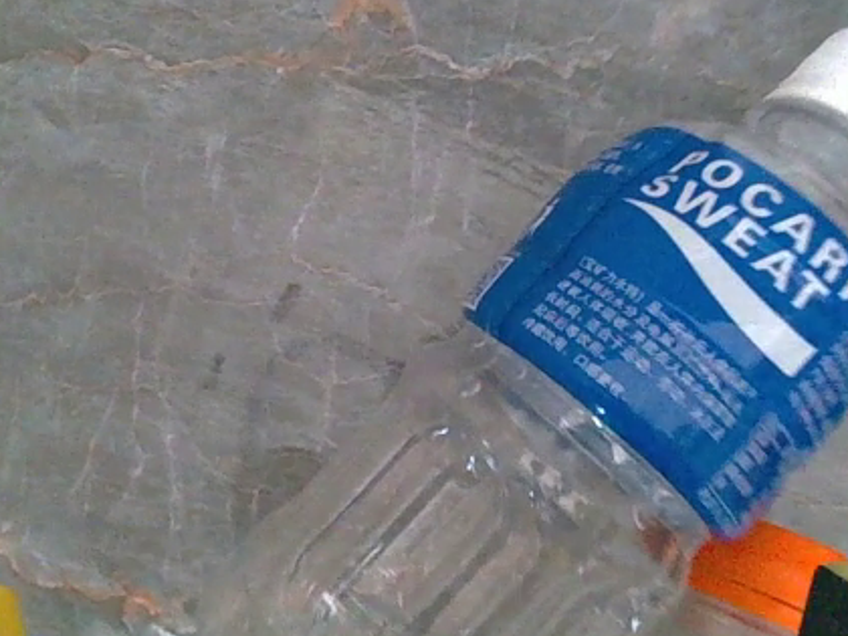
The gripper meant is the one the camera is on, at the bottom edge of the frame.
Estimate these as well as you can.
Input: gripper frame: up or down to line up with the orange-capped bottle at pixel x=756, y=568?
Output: Down.
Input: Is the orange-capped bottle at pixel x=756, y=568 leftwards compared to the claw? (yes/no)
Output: No.
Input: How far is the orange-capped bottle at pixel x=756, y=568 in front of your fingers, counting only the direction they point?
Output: Roughly 0.040 m.
